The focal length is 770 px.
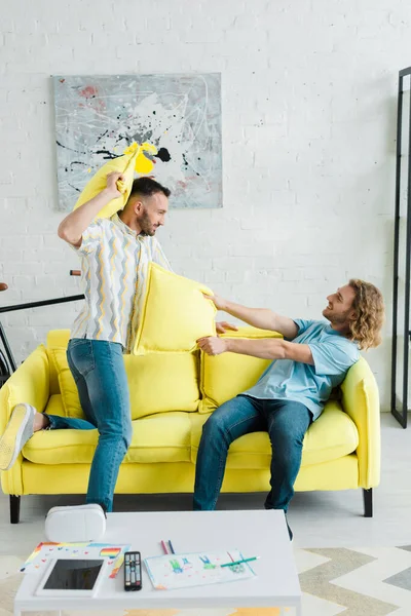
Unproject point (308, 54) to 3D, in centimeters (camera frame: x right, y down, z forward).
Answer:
(57, -140, 429)

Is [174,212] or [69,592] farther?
[174,212]

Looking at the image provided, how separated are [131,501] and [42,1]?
270 cm

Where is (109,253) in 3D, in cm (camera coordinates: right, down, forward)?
(-37, -21, 294)

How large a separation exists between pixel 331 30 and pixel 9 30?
176 cm

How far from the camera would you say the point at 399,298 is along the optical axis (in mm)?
4527

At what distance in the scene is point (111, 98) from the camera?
13.9 ft

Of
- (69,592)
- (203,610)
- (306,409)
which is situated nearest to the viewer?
(69,592)

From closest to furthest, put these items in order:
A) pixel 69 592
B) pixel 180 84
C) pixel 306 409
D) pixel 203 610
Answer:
pixel 69 592, pixel 203 610, pixel 306 409, pixel 180 84

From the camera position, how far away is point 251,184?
14.4 feet

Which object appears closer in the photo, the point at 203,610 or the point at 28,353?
the point at 203,610

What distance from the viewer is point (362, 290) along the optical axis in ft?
10.1

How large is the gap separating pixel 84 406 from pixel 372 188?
87.9 inches

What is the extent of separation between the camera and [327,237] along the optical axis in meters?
4.45

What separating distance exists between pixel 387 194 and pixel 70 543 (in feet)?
9.86

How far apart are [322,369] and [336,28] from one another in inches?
85.8

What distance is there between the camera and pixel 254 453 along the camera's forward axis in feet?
9.79

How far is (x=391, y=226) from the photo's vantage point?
447 cm

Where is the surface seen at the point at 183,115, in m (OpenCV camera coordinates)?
(-0.12, -1.06, 4.27)

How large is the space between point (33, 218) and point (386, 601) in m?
2.86

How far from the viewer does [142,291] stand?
3.05 metres

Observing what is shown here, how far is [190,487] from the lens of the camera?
3.06 meters

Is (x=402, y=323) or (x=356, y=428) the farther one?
(x=402, y=323)
